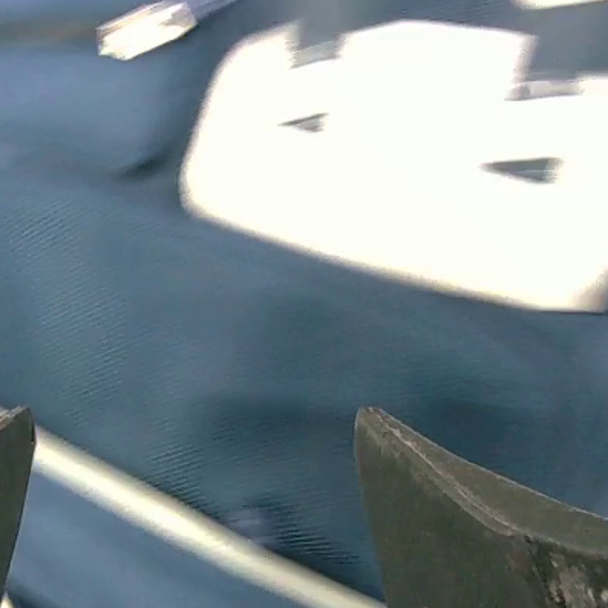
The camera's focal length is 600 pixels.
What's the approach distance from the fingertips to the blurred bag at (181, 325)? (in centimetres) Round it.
5 centimetres

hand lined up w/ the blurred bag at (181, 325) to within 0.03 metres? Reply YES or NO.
YES

